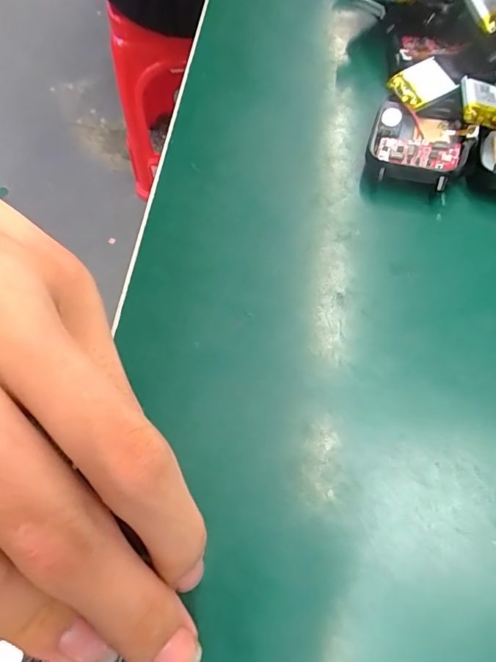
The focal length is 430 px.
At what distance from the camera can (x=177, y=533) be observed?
0.091m

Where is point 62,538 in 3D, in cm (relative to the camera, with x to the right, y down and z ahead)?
(-3.5, 3.9, 8.1)

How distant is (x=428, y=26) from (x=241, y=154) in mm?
101

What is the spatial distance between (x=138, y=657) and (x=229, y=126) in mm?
192

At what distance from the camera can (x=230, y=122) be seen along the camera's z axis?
0.194 meters

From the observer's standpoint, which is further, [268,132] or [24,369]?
[268,132]

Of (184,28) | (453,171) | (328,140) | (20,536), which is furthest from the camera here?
(184,28)

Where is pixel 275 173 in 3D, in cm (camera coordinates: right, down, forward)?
(1.2, -6.6, 18.0)

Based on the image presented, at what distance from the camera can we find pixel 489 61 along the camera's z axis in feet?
0.591

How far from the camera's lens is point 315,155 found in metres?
0.181

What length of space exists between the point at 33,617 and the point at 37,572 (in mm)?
22

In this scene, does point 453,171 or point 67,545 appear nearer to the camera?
point 67,545

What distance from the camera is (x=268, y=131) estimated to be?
0.611 feet

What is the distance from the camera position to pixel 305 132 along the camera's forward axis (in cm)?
18.4

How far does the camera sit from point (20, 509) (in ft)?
0.253

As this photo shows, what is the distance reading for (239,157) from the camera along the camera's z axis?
186mm

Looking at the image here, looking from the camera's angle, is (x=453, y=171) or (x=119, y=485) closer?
(x=119, y=485)

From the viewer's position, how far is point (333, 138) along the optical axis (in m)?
0.181

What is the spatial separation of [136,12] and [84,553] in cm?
85.9

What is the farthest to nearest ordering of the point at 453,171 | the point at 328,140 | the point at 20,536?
the point at 328,140
the point at 453,171
the point at 20,536

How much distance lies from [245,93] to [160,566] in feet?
0.640

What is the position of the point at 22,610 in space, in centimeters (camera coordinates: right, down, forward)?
(-4.8, 5.9, 9.1)

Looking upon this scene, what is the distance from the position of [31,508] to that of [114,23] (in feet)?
3.027
